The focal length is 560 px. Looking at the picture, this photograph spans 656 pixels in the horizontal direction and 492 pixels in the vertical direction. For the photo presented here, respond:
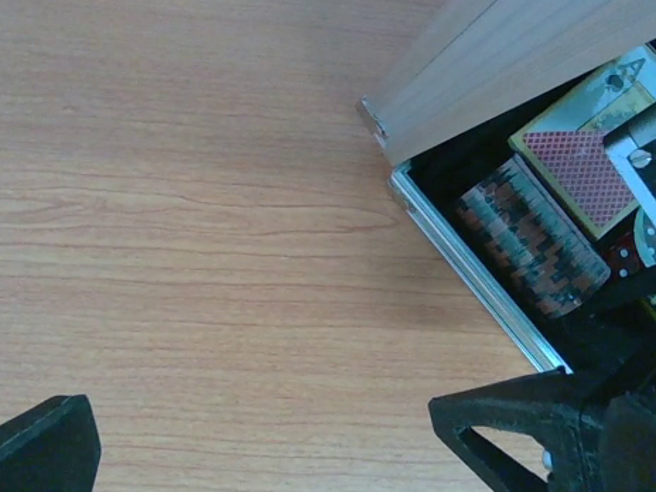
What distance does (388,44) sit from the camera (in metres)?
0.295

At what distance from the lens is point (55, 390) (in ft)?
0.859

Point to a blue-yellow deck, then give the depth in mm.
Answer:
[622, 78], 266 mm

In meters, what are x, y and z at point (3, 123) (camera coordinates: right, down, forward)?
(-0.165, -0.062, 0.282)

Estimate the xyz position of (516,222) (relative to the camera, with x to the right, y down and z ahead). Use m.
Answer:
(0.083, -0.010, 0.241)

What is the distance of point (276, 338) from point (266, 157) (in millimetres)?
91

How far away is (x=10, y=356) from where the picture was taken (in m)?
0.264

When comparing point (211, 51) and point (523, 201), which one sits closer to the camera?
point (523, 201)

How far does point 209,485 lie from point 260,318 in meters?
0.079

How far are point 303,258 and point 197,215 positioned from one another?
5.7cm

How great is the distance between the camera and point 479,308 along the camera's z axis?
0.273 m

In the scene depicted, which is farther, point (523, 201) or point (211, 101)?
point (211, 101)

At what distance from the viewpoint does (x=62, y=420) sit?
0.086m

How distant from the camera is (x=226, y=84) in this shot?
28.8 centimetres

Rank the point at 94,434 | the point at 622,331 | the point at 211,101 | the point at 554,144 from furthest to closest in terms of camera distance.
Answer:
the point at 211,101, the point at 554,144, the point at 622,331, the point at 94,434

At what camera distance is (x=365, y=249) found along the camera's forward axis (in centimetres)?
27.6

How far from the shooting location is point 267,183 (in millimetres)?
280

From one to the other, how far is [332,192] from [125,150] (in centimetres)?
10.7

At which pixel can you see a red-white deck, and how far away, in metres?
[581,164], 0.259 metres
